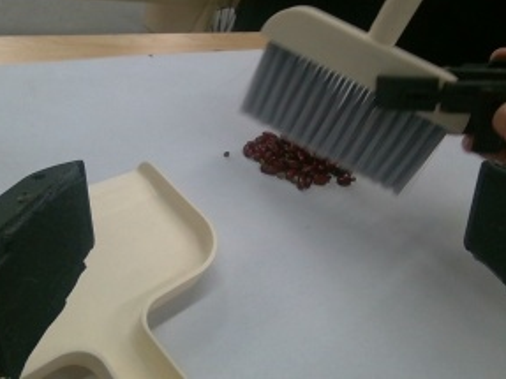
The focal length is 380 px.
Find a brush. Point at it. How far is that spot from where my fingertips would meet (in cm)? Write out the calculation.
Where the fingertips would meet: pixel (272, 174), depth ≈ 11.2 cm
Brush: pixel (325, 60), depth ≈ 28.8 cm
Ahead = object depth - fingertip depth = 28.8 - 11.2 = 17.6 cm
Right of the fingertips ≈ 5.6 cm
Down from the fingertips ≈ -8.3 cm
Total distance = sqrt(ahead^2 + right^2 + down^2) = sqrt(17.6^2 + 5.6^2 + (-8.3)^2) = 20.2 cm
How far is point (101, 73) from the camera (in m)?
0.391
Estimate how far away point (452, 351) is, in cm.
24.8
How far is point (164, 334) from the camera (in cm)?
20.1
